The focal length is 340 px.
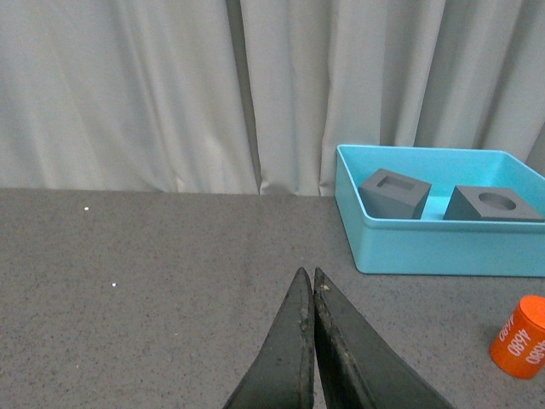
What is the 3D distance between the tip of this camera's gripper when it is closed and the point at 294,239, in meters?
0.454

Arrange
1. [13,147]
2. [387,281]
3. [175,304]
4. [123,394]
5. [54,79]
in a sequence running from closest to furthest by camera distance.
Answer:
[123,394] < [175,304] < [387,281] < [54,79] < [13,147]

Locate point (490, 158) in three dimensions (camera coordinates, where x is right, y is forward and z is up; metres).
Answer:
(0.417, 0.642, 0.099)

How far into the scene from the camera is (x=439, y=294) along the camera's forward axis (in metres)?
0.463

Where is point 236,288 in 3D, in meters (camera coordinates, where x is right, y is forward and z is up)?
(-0.048, 0.461, -0.106)

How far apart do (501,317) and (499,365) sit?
0.271 ft

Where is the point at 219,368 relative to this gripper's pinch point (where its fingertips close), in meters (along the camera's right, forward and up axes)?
(-0.067, 0.261, -0.152)

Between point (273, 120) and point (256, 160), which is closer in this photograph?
point (273, 120)

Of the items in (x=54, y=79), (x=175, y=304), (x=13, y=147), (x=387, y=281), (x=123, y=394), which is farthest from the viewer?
(x=13, y=147)

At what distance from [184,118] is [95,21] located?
188mm

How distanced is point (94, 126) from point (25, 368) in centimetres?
39.3

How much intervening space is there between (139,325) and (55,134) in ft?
1.344

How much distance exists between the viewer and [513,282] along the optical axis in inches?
19.21

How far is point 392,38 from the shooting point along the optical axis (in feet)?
1.771

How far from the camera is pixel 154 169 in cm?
64.9

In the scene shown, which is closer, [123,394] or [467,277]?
[123,394]

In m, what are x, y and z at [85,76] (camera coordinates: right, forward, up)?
(-0.300, 0.541, 0.215)

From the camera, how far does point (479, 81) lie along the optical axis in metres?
0.587

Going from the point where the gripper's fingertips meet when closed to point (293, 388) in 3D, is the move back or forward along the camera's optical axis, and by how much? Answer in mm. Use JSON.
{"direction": "back", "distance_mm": 44}

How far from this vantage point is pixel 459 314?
435mm

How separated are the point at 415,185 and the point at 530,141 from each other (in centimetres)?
27.8

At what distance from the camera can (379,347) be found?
67 millimetres

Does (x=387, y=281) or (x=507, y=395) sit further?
(x=387, y=281)

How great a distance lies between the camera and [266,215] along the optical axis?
24.12 inches

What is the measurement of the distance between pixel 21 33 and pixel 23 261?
346mm

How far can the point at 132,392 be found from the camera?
1.111 ft

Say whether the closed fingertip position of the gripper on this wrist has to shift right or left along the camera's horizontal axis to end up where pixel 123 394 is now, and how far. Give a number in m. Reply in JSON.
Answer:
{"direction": "left", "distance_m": 0.159}
